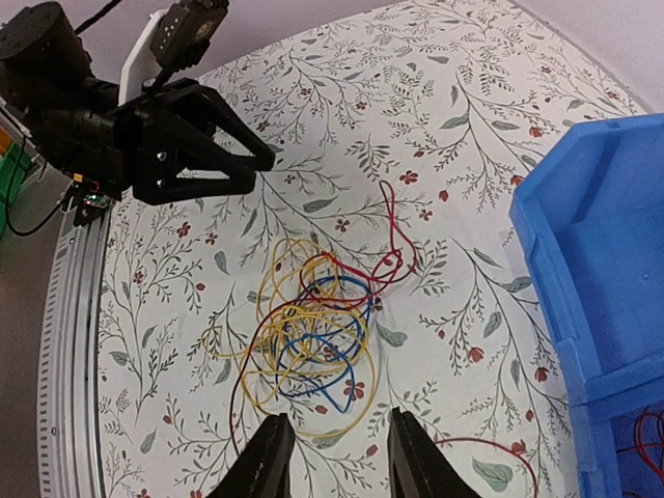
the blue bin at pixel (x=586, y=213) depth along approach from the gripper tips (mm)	164
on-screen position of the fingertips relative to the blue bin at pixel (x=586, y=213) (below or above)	below
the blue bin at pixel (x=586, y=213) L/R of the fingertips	right
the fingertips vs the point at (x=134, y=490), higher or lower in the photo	higher
